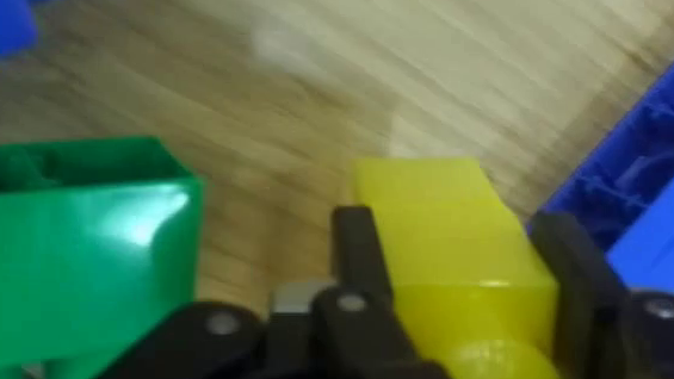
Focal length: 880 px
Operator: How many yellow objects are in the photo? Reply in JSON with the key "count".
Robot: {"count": 1}
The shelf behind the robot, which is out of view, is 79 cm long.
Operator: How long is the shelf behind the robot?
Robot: The shelf behind the robot is 79 cm long.
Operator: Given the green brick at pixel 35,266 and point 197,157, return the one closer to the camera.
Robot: the green brick at pixel 35,266
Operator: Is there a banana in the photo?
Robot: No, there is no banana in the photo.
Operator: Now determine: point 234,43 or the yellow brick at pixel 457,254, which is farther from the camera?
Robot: point 234,43
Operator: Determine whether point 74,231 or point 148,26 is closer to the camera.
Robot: point 74,231
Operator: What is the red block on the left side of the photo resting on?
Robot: The block on the left is green, not red, and it appears to be resting on a wooden surface.
